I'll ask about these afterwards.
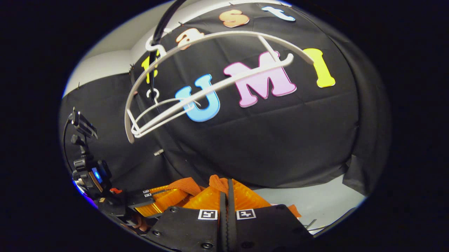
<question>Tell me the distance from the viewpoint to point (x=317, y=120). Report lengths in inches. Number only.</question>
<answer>19.9</answer>
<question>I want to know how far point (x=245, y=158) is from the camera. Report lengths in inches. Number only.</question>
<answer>30.3</answer>
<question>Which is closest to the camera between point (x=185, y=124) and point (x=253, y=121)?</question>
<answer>point (x=253, y=121)</answer>
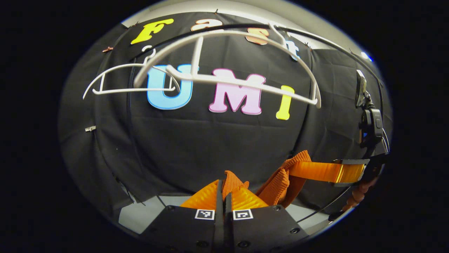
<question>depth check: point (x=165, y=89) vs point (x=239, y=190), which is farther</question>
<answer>point (x=165, y=89)</answer>
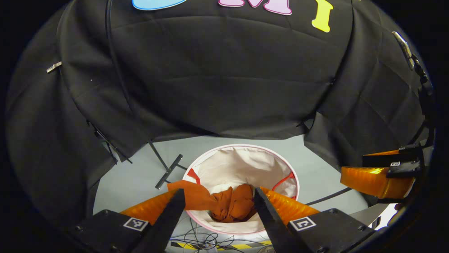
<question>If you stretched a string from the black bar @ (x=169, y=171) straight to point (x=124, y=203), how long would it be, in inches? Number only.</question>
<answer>20.1</answer>
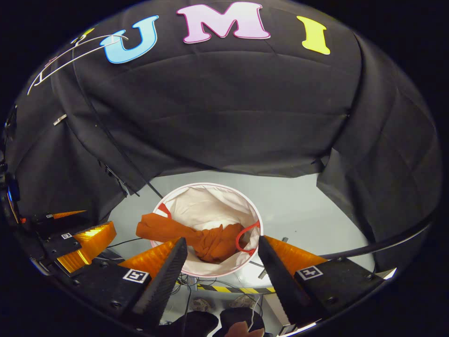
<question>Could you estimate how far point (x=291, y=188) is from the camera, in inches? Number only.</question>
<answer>40.5</answer>
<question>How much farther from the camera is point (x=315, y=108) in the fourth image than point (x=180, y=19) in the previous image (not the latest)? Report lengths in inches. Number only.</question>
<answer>7.7</answer>
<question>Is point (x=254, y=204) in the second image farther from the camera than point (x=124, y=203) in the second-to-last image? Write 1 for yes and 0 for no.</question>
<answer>0</answer>
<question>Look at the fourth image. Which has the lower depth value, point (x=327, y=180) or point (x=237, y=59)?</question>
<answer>point (x=237, y=59)</answer>
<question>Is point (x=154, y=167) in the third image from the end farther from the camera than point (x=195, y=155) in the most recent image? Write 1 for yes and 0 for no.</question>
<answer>0</answer>
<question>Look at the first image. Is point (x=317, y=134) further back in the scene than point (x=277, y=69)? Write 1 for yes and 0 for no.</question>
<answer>1</answer>
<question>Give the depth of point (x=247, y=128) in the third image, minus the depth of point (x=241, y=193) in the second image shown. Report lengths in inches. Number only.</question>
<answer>33.9</answer>
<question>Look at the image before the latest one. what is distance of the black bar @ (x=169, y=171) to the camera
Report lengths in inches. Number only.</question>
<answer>35.4</answer>
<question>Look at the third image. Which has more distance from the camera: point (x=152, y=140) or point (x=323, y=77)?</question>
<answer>point (x=152, y=140)</answer>
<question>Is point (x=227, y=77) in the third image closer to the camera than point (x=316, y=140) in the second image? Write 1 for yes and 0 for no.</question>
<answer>1</answer>
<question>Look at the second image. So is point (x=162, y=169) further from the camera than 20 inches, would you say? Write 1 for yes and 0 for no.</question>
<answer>1</answer>
